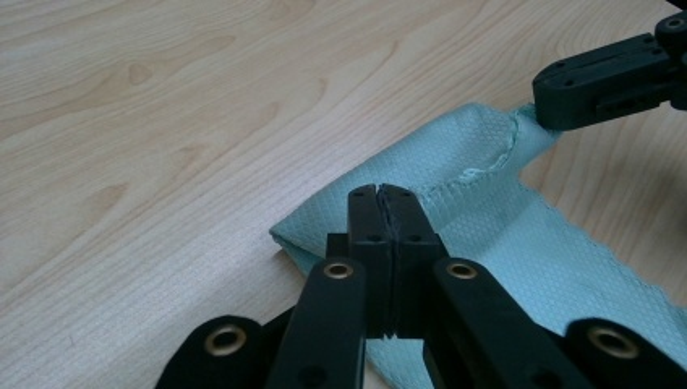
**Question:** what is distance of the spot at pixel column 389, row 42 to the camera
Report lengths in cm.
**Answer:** 22.9 cm.

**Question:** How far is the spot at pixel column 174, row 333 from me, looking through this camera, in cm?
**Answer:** 12.6 cm.

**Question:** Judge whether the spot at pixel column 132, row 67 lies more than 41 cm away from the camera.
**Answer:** No.

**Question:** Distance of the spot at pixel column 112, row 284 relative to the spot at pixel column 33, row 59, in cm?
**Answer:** 13.2 cm.

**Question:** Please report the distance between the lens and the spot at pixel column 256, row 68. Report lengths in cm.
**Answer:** 19.8 cm.

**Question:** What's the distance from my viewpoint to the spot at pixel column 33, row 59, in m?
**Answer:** 0.176 m.

